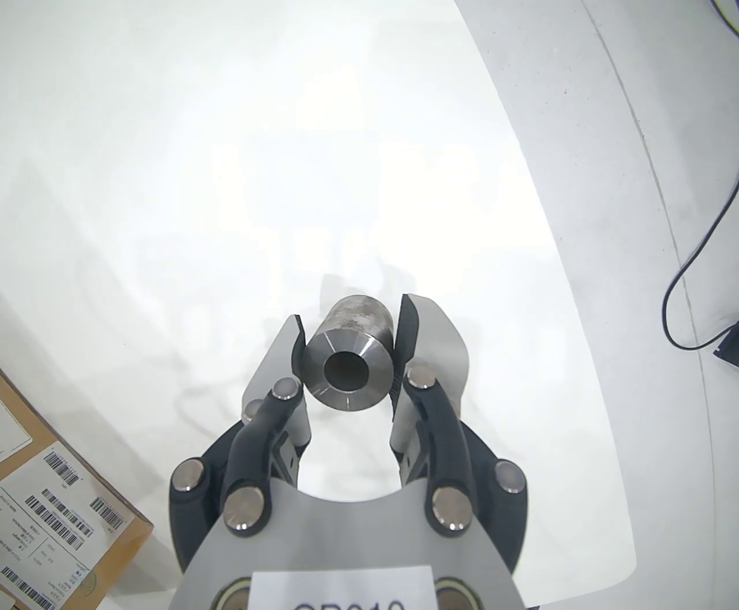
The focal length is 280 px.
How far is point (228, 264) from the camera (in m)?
0.156
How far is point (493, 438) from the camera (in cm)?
17.7
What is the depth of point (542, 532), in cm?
19.9
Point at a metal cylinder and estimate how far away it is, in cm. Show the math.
Pixel: (347, 361)
Endpoints: (303, 353), (391, 353)
Span in the image = 391 - 303 = 88 px
Real span ≈ 3.3 cm
Distance from the camera = focal length · real span / span in the image = 280 · 3.3 / 88 = 10.5 cm
